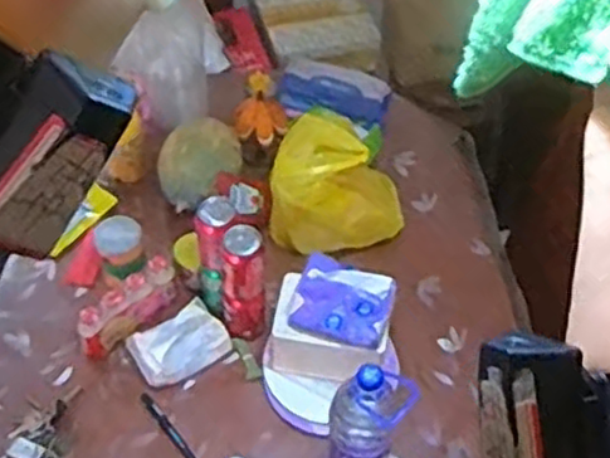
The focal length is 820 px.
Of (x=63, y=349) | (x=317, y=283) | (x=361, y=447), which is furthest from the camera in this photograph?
(x=63, y=349)

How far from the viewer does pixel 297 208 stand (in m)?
1.286

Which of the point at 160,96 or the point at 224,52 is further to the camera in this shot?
the point at 224,52

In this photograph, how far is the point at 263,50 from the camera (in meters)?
1.903

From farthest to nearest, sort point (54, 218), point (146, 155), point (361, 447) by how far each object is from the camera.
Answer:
point (146, 155)
point (361, 447)
point (54, 218)

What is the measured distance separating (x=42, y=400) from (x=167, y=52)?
2.252ft

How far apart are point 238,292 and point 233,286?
12mm

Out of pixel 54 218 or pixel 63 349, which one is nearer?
pixel 54 218

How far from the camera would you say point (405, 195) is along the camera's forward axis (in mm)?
1579

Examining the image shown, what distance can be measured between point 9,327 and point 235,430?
39.2 centimetres

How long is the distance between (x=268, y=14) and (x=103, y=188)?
27.12 inches

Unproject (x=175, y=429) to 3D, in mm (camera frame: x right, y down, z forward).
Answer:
(-188, 293, 1221)

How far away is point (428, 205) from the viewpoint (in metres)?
1.548

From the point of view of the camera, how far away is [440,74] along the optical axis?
2110 millimetres

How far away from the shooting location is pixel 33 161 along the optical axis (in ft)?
0.866

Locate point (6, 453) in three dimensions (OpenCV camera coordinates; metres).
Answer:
(-0.416, 0.314, 1.186)

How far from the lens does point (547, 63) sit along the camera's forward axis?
0.334 m

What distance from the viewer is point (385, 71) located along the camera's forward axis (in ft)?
7.001

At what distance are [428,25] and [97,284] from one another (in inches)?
44.45

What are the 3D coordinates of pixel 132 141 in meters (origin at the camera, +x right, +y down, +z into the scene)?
(-0.303, -0.155, 1.475)

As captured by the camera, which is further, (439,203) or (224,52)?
(224,52)

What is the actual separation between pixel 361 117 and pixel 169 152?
16.63 inches

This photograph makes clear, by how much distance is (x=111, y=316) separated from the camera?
1.251 m
